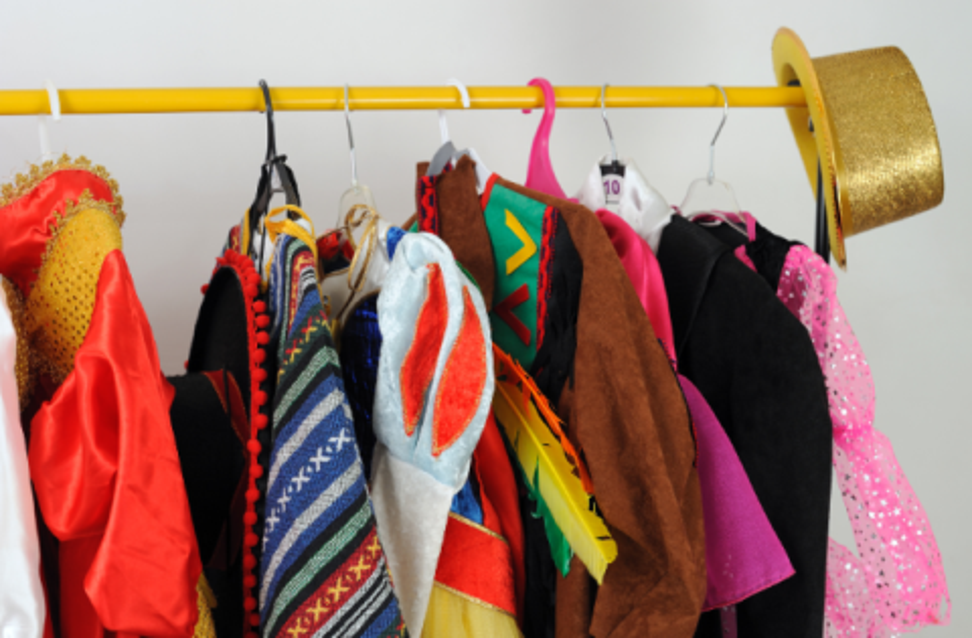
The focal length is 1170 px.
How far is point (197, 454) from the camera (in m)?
1.10
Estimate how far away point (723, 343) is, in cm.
121.8
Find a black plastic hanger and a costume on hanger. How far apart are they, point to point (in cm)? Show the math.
Black plastic hanger: pixel (268, 177), depth ≈ 124.5 cm
Costume on hanger: pixel (717, 458), depth ≈ 114.8 cm
Gap across the image ≈ 54.2 cm
Depth gap = 124.5 − 114.8 = 9.7 cm
Straight-line distance = √(gap across the image² + depth gap²) = √(54.2² + 9.7²) = 55.1 cm
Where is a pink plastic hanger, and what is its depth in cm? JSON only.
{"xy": [543, 146], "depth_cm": 131.9}
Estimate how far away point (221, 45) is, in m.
1.66
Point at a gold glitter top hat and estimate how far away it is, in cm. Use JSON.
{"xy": [863, 134], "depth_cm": 132.8}
